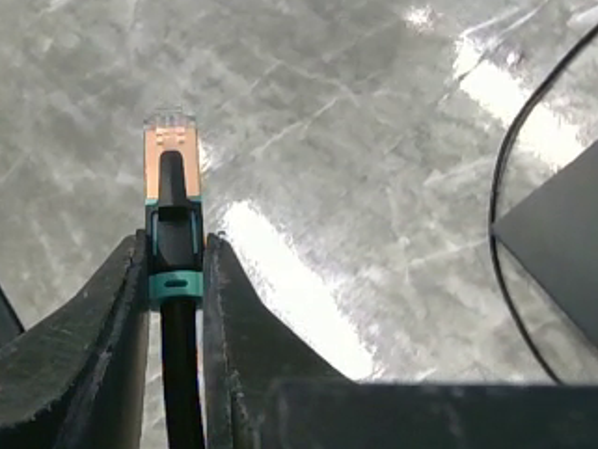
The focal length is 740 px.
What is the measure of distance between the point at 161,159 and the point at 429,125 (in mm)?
181

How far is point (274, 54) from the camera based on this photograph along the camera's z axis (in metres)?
0.336

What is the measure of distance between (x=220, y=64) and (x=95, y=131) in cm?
7.6

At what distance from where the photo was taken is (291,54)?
0.333 metres

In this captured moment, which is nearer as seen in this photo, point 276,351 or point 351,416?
point 351,416

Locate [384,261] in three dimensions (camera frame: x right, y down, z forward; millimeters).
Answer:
(34, 15, 307)

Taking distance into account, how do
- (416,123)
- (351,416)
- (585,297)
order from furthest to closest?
1. (416,123)
2. (585,297)
3. (351,416)

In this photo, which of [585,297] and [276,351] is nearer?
[276,351]

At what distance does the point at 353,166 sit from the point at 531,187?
0.071m

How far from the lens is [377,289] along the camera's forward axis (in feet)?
1.007

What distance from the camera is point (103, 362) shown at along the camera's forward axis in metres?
0.086

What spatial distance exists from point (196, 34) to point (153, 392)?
0.564 feet

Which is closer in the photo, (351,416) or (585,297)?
(351,416)

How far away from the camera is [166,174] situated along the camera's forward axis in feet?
0.481

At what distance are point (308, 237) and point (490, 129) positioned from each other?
8.6cm

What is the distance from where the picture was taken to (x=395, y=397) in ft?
0.115

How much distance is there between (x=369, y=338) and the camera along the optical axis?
0.305m

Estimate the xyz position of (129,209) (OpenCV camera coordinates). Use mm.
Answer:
(-83, -7, 354)

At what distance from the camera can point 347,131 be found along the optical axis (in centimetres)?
31.9

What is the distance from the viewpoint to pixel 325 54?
1.073ft

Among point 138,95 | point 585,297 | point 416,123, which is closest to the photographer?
point 585,297

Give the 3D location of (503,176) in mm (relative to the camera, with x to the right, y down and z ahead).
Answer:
(78, -19, 295)

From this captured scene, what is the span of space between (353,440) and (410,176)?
0.279m
